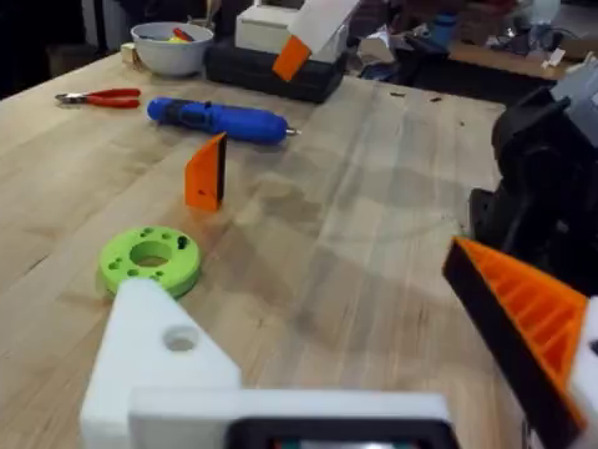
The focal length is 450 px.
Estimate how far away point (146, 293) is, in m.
0.146
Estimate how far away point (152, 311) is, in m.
0.139
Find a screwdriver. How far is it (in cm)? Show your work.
Location: (254, 125)
Endpoints: (147, 107), (298, 133)
Apparent span = √((298 − 147)² + (133 − 107)²) = 153 px
True span ≈ 22.3 cm
Distance from the camera = focal length × true span ÷ apparent span = 450 × 22.3 ÷ 153 = 65.6 cm
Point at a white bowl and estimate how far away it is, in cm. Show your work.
Location: (173, 60)
Endpoints: (136, 49), (206, 49)
Apparent span = 206 − 136 = 70 px
True span ≈ 12.5 cm
Distance from the camera = focal length × true span ÷ apparent span = 450 × 12.5 ÷ 70 = 80.4 cm
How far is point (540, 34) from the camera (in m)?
1.714
